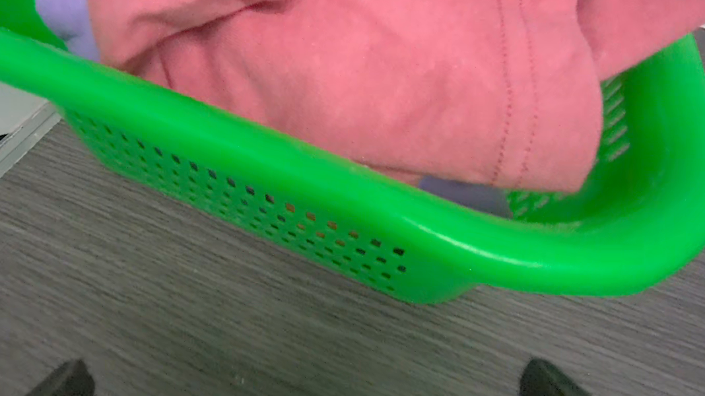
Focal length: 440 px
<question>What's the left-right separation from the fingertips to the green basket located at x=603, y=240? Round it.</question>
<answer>Right: 7 cm.</answer>
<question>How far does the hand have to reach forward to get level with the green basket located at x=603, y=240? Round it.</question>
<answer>2 cm.</answer>
